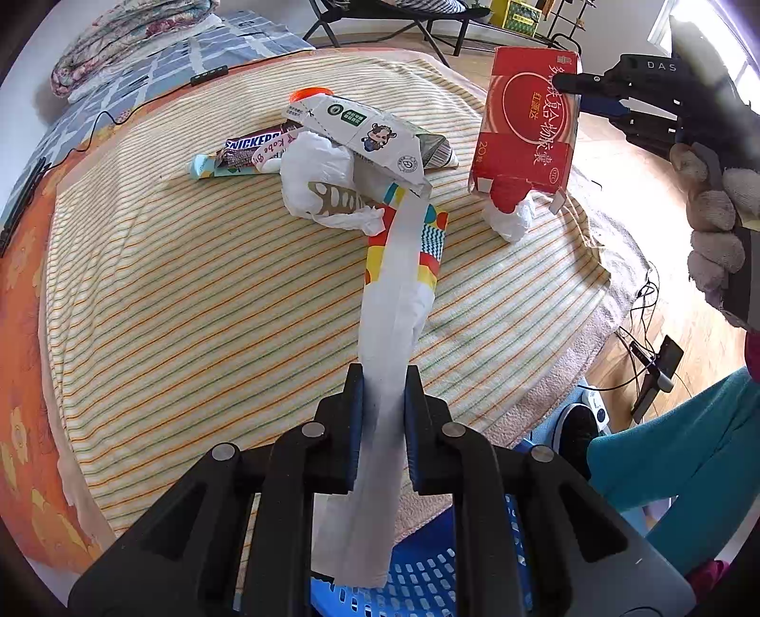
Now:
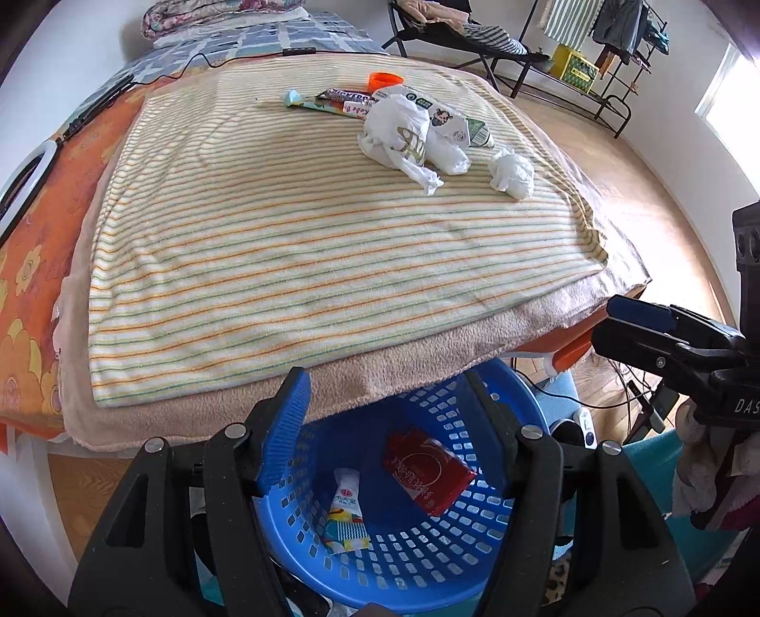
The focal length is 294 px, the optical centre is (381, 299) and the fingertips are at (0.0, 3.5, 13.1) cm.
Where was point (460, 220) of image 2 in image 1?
[443, 309]
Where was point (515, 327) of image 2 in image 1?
[519, 420]
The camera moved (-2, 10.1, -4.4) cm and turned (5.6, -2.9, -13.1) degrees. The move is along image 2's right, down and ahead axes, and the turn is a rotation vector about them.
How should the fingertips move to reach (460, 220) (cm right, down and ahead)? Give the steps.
Same point in image 1: (443, 309)
Lens distortion: small
Without the rotation = (443, 309) rotated by (-5.6, 2.9, 13.1) degrees = (452, 354)
Disparity in y = 354 - 220 = 134 px
Pixels from centre = 354 - 299 = 55 px
Depth = (focal length * move down - pixels from centre * move ahead) / disparity = (294 * 10.1 - 55 * (-4.4)) / 134 = (2969.4 - (-242)) / 134 = 3211.4 / 134 = 24.0 cm
Right of the camera ≈ 6.8 cm
Down from the camera ≈ -6.8 cm
Offset = (right, down, depth) - fingertips = (6.8, -6.8, 24.0) - (0.0, 3.5, 13.1) = (6.8, -10.3, 10.9) cm
If I closed now, would that point be between the fingertips? no
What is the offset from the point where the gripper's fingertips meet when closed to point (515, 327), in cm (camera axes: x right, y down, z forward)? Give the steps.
Same point in image 1: (519, 420)
Lens distortion: too large to triangulate
Depth ≈ 20.3 cm
Right of the camera ≈ 10.0 cm
Down from the camera ≈ 2.1 cm
Offset = (right, down, depth) - fingertips = (10.0, 2.1, 20.3) - (0.0, 3.5, 13.1) = (10.0, -1.4, 7.2) cm
If I closed now, would that point be between the fingertips? no
